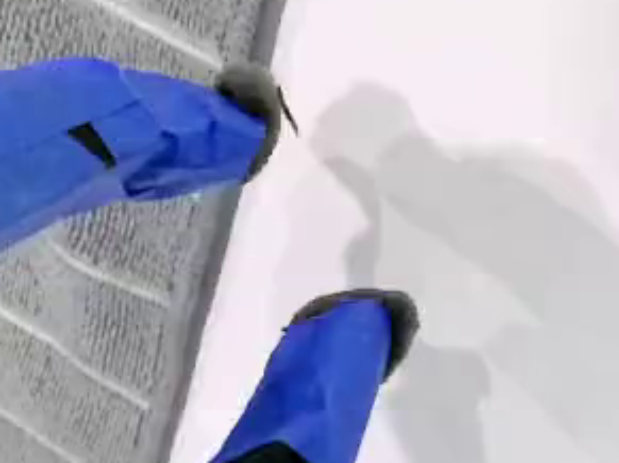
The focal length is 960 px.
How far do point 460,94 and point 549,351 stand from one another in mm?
45

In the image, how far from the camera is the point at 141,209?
20.1 cm

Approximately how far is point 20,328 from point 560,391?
5.22 inches

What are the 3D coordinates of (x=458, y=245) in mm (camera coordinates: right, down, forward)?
(25, 2, 162)

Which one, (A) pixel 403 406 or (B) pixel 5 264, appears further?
(B) pixel 5 264

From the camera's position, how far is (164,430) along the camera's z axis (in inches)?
8.59

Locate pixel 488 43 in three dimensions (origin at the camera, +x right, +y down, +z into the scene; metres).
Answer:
(0.028, -0.030, 0.148)

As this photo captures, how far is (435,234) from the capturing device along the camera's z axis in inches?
6.44

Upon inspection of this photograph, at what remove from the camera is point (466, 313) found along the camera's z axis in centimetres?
16.5

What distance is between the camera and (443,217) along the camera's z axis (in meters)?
0.162

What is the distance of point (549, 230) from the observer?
0.495ft

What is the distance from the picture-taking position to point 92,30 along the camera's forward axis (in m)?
0.192

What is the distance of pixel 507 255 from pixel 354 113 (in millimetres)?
36

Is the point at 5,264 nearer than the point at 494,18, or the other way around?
the point at 494,18

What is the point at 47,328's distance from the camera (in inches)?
9.03

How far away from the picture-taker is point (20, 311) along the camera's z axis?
234 millimetres

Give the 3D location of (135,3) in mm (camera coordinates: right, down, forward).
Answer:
(-32, -42, 184)

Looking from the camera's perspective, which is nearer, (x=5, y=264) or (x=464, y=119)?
(x=464, y=119)

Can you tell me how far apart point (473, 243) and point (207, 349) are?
0.069 meters

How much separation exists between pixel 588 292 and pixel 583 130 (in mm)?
26

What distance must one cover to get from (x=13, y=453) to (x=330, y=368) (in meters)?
0.157
